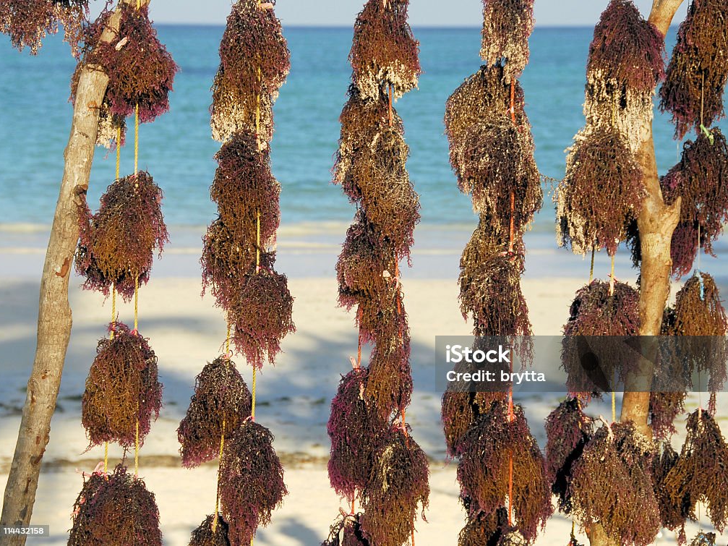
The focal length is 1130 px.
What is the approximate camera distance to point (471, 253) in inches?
164

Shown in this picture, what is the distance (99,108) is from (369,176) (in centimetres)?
108

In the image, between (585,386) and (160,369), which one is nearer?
(585,386)

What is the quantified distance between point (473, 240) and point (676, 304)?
0.93 metres

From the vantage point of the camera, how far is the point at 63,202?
426 centimetres

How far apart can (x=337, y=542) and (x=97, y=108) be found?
1883 millimetres

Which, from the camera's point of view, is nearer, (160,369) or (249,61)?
(249,61)

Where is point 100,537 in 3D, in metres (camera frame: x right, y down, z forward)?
(-0.97, 0.98, 4.19)

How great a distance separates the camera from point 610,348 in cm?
423

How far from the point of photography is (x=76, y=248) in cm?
428

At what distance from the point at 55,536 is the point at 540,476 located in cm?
381

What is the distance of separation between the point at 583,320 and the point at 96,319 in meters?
9.32

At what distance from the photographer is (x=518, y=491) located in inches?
165

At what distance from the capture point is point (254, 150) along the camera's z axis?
4109 millimetres

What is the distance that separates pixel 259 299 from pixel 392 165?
682 millimetres

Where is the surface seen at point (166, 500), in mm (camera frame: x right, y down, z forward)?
(-1296, 1491, 7448)

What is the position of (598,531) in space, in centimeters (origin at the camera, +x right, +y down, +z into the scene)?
(91, 101, 443)

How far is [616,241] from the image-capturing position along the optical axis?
422 cm

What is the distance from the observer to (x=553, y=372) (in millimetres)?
10416

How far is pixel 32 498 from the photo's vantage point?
4.48 metres
